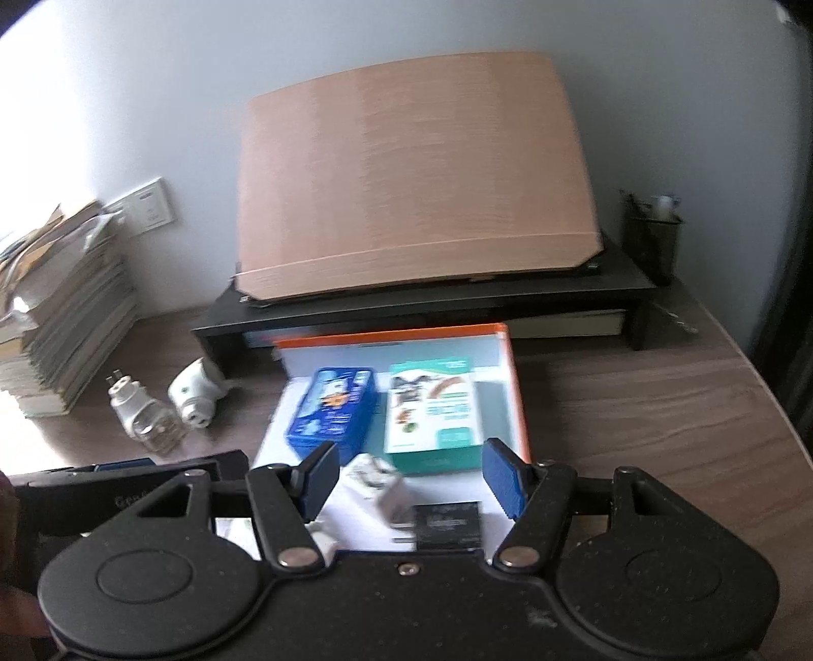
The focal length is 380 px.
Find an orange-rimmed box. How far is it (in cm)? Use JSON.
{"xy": [483, 342], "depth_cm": 34.7}
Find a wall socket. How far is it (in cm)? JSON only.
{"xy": [145, 207], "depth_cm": 50.1}
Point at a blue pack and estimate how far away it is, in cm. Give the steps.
Pixel: (337, 407)
Endpoints: (299, 402), (369, 424)
Size in the image = √((369 − 299)² + (424 − 402)²) = 73 px
Actual size ≈ 6.4 cm
Distance from the camera = focal length × actual size ÷ size in the image = 380 × 6.4 ÷ 73 = 33.3 cm
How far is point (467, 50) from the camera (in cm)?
35.5
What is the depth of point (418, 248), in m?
0.348
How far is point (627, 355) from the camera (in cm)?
34.6
